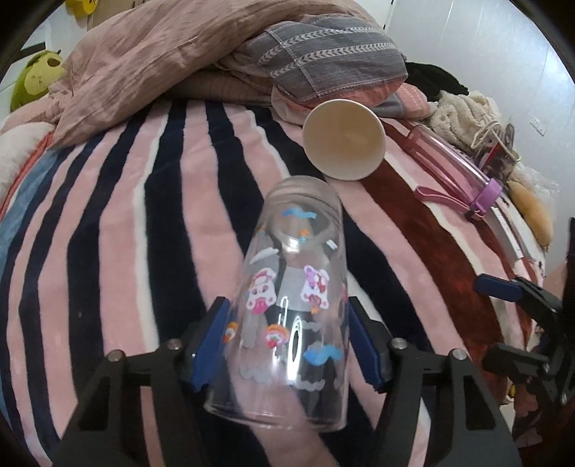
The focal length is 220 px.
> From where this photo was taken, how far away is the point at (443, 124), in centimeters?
around 47.8 cm
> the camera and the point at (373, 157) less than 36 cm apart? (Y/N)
Y
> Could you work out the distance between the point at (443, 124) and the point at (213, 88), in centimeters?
around 64.7 cm
